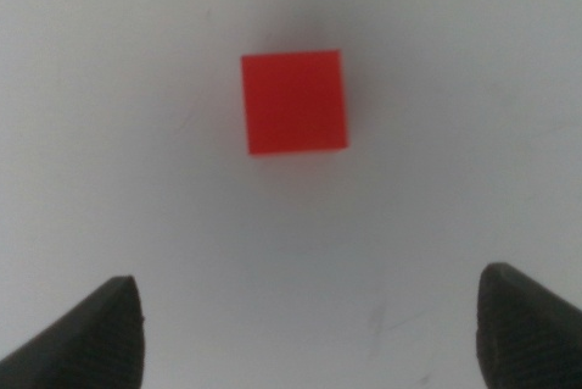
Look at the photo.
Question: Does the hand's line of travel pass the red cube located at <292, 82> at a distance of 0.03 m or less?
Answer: yep

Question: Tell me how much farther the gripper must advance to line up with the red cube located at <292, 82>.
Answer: That'd be 16.1 cm.

